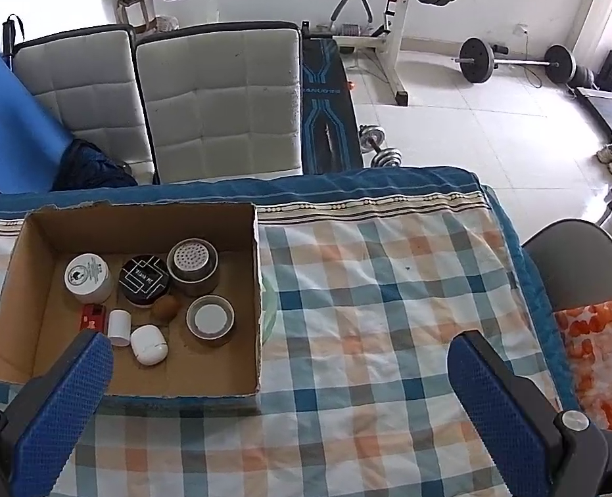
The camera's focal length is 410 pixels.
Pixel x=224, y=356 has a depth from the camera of 52.1 cm.
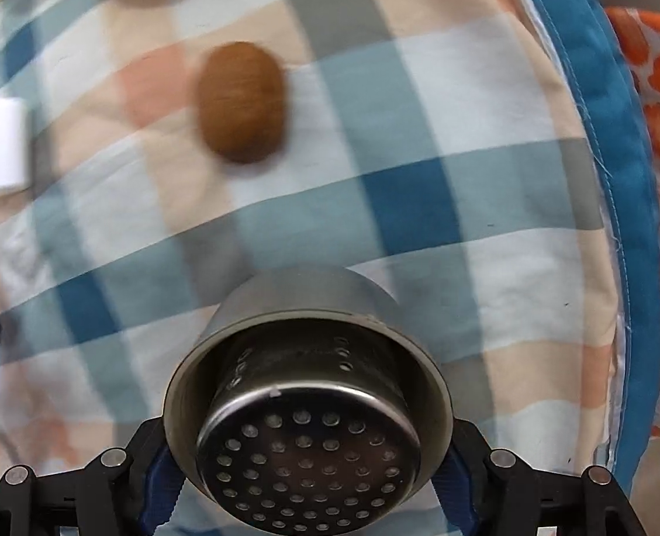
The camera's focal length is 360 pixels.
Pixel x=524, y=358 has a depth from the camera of 11.6 cm.
